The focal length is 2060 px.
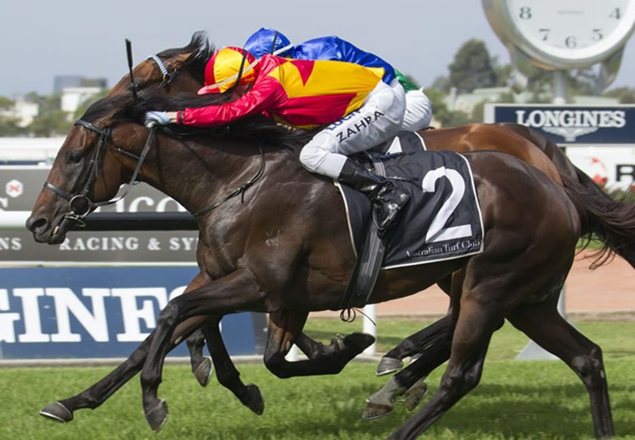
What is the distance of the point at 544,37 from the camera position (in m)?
22.2

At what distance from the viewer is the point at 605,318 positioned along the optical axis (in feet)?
63.5

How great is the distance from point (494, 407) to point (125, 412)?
2.16 m

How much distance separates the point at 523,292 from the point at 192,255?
6972mm

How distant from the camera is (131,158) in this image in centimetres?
976

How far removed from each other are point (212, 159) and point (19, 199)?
7035mm

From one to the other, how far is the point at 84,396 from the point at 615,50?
13.0 m

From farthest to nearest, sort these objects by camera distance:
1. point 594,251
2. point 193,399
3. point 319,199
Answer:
point 594,251
point 193,399
point 319,199

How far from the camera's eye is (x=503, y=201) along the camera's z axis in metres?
9.78

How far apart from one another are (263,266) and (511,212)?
1264 millimetres

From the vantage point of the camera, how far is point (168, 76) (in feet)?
36.3

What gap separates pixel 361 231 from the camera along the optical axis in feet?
31.3

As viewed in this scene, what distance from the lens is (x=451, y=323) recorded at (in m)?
11.1

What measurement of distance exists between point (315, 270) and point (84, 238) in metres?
6.98

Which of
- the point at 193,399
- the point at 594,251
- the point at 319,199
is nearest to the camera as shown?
the point at 319,199

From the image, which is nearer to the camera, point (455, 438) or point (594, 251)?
point (455, 438)

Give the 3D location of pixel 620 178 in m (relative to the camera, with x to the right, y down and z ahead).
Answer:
(2.27, -0.31, 15.47)

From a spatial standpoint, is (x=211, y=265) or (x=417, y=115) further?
(x=417, y=115)

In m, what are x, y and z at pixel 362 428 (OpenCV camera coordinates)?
(0.23, 1.08, 10.69)

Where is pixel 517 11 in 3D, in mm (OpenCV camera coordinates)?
(2175, -2263, 22406)

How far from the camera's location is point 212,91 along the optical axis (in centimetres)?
1020

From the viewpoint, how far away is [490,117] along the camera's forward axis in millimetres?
15430
